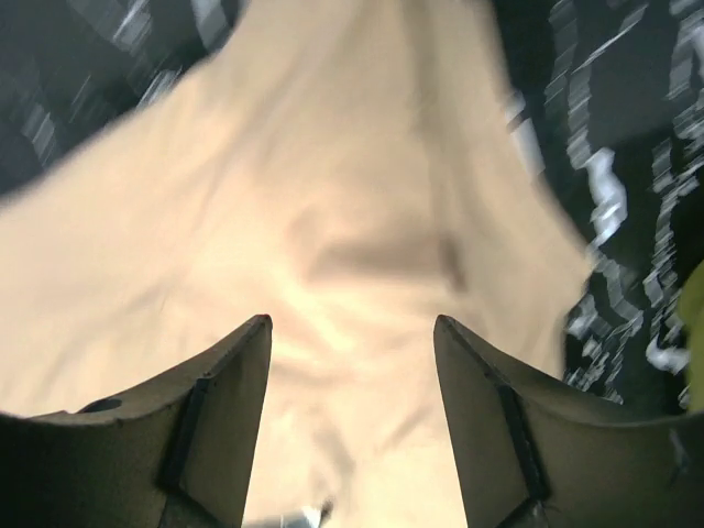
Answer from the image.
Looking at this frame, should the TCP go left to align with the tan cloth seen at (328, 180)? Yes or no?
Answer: yes
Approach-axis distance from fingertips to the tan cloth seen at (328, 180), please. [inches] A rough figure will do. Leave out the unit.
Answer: 5
